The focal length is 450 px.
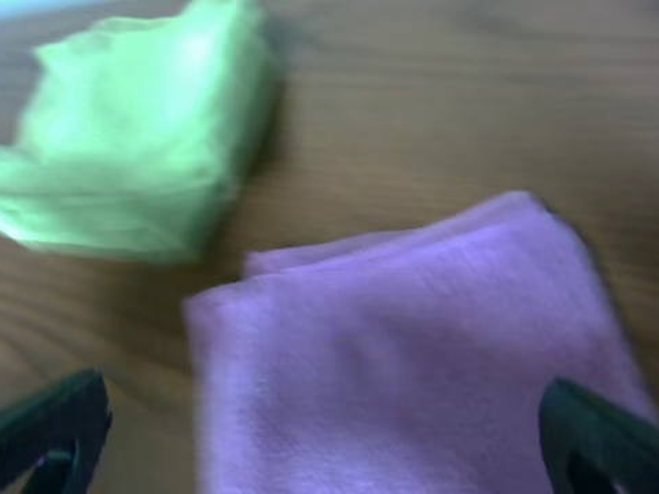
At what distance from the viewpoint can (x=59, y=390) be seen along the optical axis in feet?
0.258

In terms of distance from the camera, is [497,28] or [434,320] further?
[497,28]

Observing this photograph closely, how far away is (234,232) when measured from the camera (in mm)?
233

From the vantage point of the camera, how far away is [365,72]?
0.261 m

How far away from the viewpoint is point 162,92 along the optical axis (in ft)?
0.747

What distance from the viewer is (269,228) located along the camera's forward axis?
0.748ft

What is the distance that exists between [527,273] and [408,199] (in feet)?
0.208

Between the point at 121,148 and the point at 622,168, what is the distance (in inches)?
8.74

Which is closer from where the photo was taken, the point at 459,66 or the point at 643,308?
the point at 643,308

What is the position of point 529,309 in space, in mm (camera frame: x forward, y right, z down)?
(174, 77, 24)

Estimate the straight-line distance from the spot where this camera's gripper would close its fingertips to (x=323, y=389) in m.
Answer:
0.089

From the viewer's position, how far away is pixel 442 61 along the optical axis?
248 mm

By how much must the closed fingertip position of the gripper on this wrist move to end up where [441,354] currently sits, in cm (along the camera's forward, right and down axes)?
(8.0, 4.6, 0.8)

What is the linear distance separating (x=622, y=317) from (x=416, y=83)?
154 mm

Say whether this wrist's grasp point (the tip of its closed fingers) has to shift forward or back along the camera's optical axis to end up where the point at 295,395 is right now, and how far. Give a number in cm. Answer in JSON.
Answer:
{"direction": "forward", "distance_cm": 8.8}

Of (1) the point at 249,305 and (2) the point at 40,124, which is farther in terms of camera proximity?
(2) the point at 40,124

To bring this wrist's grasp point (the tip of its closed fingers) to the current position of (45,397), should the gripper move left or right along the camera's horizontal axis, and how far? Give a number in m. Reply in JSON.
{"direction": "left", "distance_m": 0.047}

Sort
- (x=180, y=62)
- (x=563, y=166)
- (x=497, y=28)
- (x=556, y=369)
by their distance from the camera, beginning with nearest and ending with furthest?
(x=556, y=369) < (x=563, y=166) < (x=180, y=62) < (x=497, y=28)

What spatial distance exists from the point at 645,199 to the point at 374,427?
0.471 ft

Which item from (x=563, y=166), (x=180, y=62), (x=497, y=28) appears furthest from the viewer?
(x=497, y=28)

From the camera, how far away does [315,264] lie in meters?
0.208

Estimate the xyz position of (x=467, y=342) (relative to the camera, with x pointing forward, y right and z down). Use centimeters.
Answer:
(17.4, 5.4, 3.7)

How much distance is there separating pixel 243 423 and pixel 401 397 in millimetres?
66

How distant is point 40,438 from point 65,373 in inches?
6.92

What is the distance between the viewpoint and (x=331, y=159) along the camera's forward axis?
0.238 m

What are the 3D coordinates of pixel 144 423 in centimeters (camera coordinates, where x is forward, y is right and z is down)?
(19.8, -8.3, 7.9)

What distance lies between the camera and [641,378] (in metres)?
0.156
